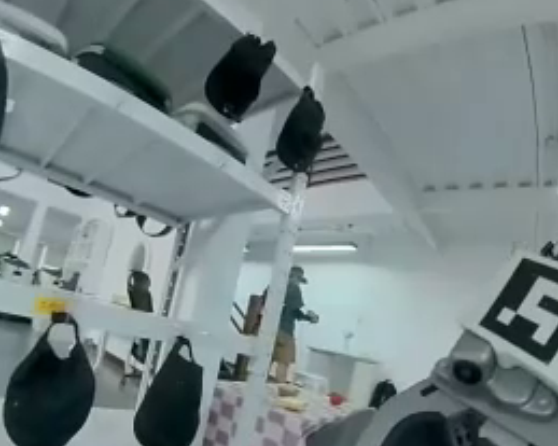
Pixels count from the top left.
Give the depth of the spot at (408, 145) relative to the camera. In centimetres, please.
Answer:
Approximately 297 cm.
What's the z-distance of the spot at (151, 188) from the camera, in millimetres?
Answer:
Close to 1065 mm.
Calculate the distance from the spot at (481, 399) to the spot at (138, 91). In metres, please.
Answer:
Around 0.96 m, point to point.
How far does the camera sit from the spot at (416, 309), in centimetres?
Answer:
424 cm from the camera.
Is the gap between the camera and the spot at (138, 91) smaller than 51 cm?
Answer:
no
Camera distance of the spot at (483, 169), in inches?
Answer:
The camera is 116 in from the spot at (483, 169).
